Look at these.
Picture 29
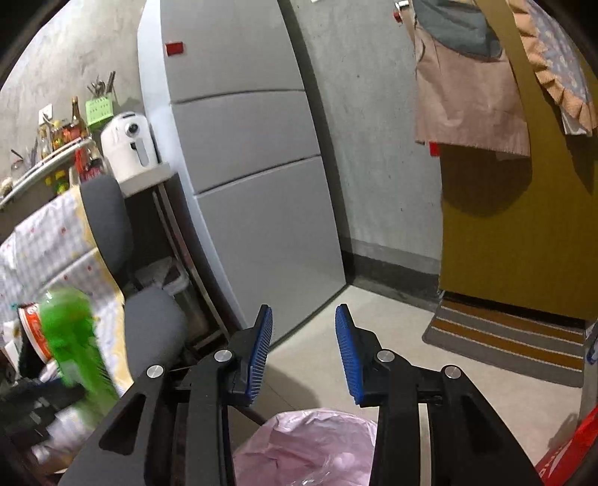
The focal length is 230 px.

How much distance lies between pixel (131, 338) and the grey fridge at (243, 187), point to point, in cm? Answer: Roughly 50.6 cm.
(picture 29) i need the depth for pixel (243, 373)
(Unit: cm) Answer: Around 7.1 cm.
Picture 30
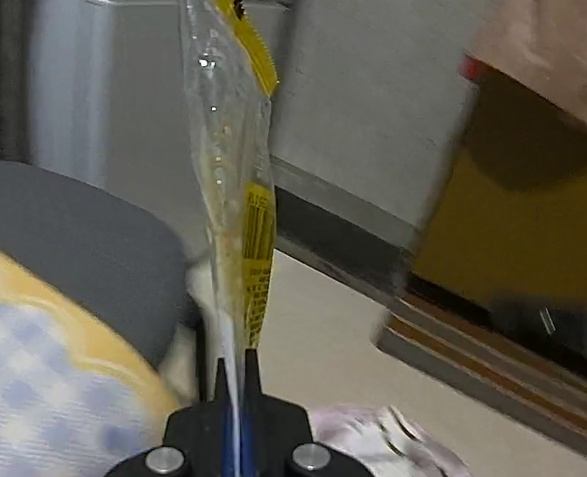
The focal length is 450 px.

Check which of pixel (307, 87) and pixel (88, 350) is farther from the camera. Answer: pixel (307, 87)
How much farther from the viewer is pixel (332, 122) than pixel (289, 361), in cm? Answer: Around 17.5 cm, I think.
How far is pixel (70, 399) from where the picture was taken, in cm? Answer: That's 20.2 cm.
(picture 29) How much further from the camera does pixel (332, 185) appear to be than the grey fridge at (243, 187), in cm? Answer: Pixel (332, 185) is farther by 34.1 cm.
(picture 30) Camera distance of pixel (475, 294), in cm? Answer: Roughly 104.2 cm from the viewpoint.
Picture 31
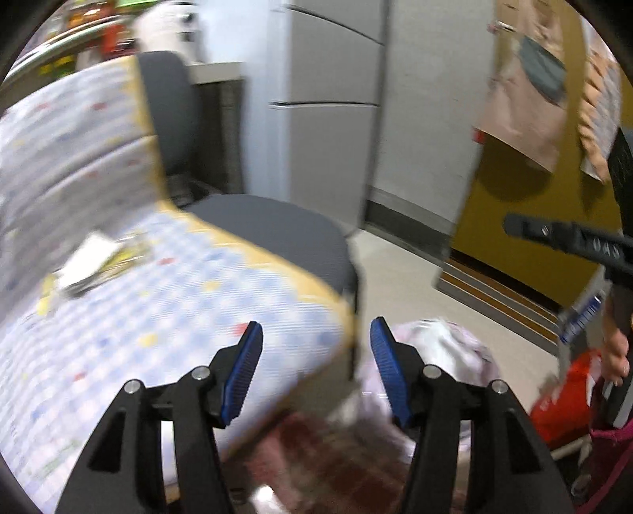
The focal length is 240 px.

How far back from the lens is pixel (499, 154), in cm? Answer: 63.0 cm, roughly.
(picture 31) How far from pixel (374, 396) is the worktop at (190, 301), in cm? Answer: Just about 30.4 cm.
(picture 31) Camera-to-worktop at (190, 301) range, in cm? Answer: Looks like 23.3 cm.
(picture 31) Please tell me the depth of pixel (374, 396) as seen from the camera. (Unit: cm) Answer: Its depth is about 34.3 cm.
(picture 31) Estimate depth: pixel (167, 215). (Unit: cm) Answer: Maybe 39.5 cm.
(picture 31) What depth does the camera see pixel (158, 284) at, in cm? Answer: Somewhere near 25.3 cm.
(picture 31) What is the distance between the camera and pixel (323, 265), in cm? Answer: 27.8 cm, roughly.
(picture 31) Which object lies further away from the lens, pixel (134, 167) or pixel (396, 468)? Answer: It would be pixel (134, 167).
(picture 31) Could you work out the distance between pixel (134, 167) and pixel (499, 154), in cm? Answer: Around 106.8 cm, point to point.
